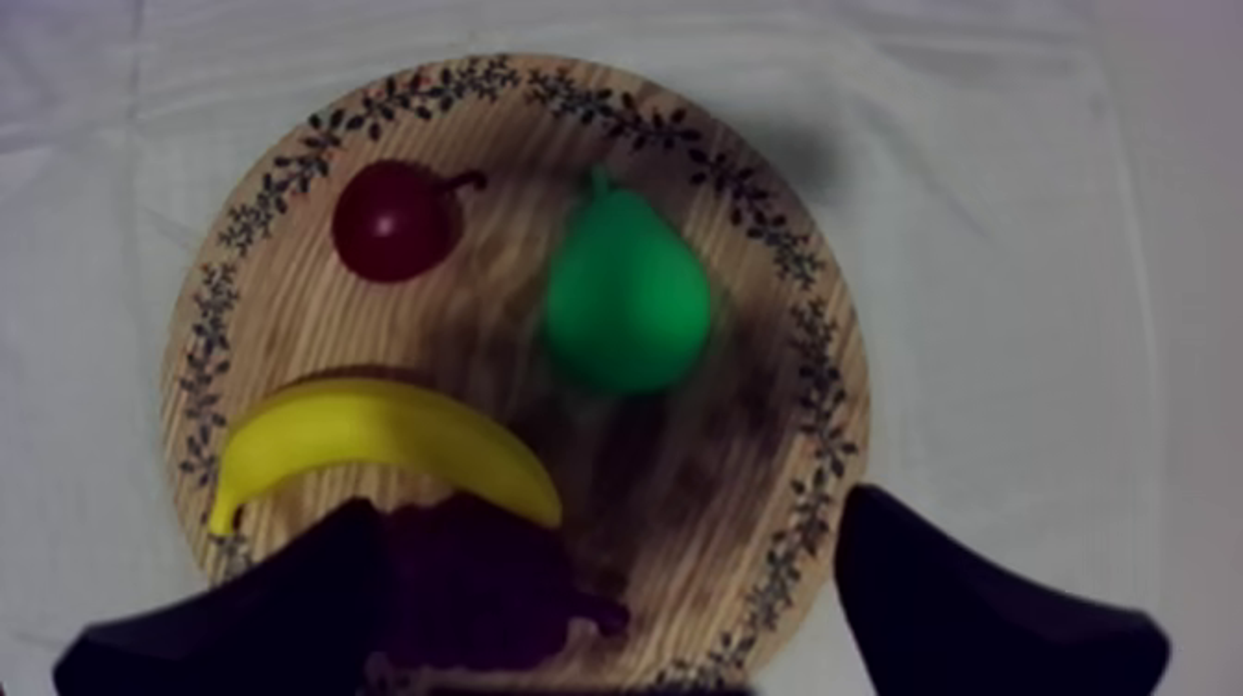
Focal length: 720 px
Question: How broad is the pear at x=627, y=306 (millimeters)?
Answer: Roughly 60 millimeters.

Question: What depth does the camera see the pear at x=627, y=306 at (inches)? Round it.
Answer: Maybe 10 inches.

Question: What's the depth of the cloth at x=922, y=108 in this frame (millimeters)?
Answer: 321 millimeters.

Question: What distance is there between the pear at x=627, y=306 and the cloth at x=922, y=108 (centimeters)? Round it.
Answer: About 19 centimeters apart.

